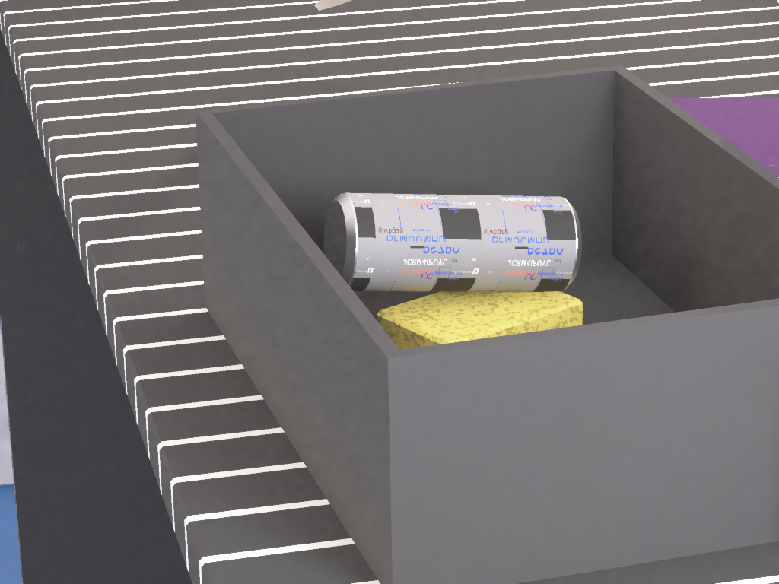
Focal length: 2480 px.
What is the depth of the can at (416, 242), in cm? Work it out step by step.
True span ≈ 14.0 cm
Edges: (324, 241), (581, 244)
Span in pixels = √((581 - 324)² + (244 - 241)²) = 257 px
Depth = focal length · true span / span in pixels = 2480 · 14.0 / 257 = 135.1 cm
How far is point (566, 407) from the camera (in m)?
1.11
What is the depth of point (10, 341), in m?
2.42
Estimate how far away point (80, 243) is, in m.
1.60
